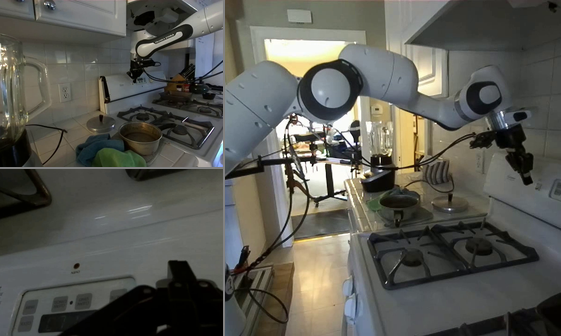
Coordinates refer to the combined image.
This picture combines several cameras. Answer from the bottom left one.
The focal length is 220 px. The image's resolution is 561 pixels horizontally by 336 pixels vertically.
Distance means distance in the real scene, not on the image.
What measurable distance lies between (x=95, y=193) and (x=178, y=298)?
29.1 cm

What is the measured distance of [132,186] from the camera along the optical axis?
340 millimetres

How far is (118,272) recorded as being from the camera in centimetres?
22.9

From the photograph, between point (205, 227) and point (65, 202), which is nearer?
point (205, 227)

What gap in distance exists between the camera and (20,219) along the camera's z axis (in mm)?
440

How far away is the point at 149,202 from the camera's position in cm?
33.8

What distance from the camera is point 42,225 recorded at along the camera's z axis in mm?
423

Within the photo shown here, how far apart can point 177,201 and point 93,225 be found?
0.144 m

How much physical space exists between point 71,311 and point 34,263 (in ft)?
0.301

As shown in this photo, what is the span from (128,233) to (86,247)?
0.179 ft

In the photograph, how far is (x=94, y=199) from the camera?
1.220 feet

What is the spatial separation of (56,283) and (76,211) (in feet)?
0.554

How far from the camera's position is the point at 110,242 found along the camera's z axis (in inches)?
10.04

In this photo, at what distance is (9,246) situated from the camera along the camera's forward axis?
1.486ft

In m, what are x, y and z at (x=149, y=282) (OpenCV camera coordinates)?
(0.036, 0.029, 0.207)

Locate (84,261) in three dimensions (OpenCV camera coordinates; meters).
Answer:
(-0.030, 0.010, 0.258)

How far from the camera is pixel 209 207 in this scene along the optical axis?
0.990ft

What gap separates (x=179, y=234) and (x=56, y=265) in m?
0.149

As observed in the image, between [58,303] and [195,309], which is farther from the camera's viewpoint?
[58,303]

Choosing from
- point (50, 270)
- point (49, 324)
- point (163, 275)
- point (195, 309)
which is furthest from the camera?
point (50, 270)

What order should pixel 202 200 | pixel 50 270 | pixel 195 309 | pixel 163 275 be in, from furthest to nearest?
pixel 202 200 → pixel 50 270 → pixel 163 275 → pixel 195 309

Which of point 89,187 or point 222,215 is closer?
point 222,215

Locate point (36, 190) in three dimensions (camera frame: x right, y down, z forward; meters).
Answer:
(-0.125, -0.104, 0.390)
